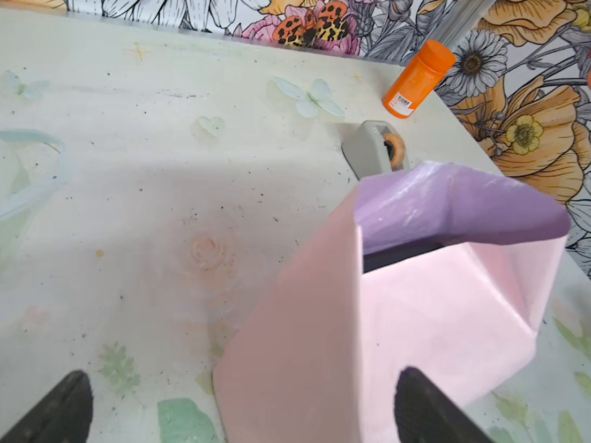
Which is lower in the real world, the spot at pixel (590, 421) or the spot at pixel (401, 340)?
The spot at pixel (590, 421)
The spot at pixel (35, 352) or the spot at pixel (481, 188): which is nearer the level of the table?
The spot at pixel (35, 352)
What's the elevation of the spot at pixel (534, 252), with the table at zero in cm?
About 17.3 centimetres
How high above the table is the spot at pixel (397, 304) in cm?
About 13.9 centimetres
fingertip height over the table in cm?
About 17.9 centimetres
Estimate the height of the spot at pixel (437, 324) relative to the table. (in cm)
About 14.0 centimetres
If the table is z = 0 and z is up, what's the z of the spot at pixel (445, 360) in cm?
About 13.7 centimetres
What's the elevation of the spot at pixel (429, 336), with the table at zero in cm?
About 13.8 centimetres
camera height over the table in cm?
About 27.8 centimetres
